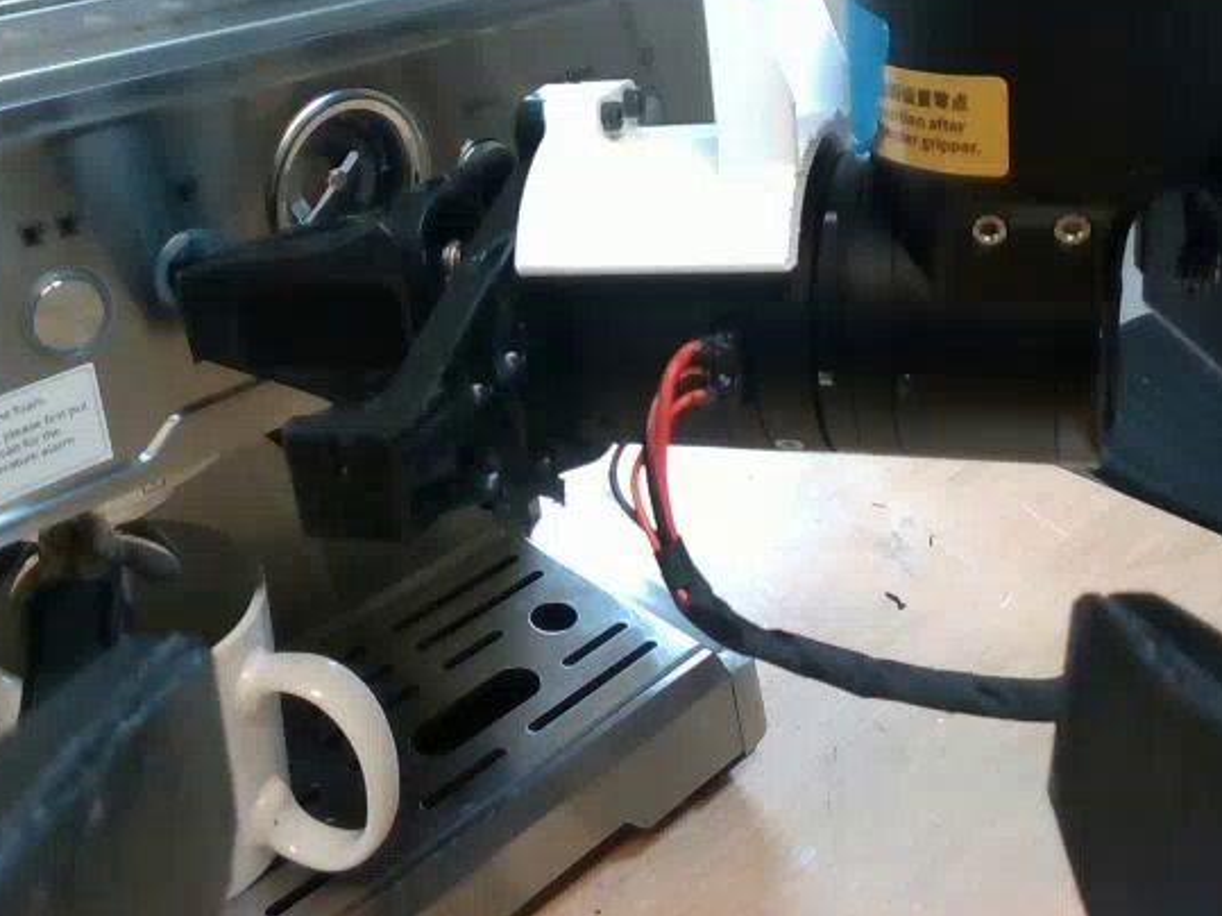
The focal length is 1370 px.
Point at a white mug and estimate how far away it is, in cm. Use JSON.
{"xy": [216, 601], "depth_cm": 39.4}
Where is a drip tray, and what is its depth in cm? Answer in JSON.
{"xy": [561, 715], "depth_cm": 48.9}
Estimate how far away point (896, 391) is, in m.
0.23
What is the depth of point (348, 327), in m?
0.27
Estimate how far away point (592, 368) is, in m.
0.25
